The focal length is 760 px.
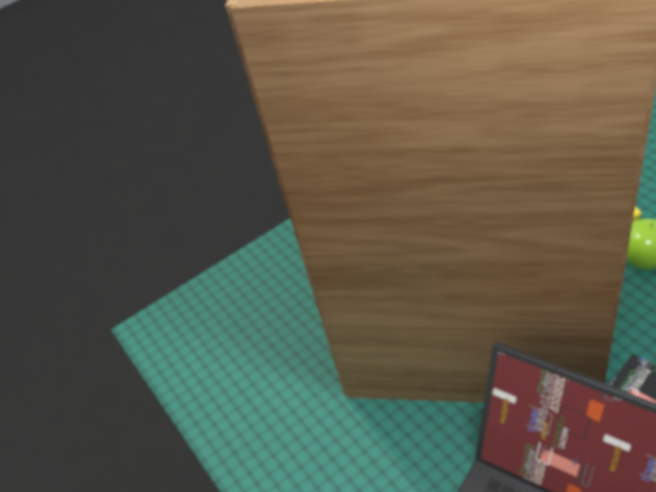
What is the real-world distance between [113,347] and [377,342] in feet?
4.500

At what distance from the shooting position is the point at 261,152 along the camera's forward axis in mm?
2676

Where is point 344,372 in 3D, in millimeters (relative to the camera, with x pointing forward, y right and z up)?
(1073, 24, -181)

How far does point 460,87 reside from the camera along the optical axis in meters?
0.686

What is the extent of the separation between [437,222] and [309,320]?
0.467m

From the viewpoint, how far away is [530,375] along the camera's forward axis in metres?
0.892

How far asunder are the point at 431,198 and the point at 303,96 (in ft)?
0.578

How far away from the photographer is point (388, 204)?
811 millimetres

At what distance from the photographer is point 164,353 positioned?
4.082 feet

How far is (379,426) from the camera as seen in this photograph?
3.545 ft

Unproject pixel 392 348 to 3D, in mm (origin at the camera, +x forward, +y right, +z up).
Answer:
(1010, 87, -138)

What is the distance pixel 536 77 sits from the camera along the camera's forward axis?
66.5 cm

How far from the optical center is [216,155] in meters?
2.709

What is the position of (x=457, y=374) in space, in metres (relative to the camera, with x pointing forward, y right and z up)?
(1.032, 0.178, -0.177)

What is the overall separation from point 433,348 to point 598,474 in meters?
0.253

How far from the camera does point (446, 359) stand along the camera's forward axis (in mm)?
1009

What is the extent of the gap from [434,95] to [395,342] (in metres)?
0.404
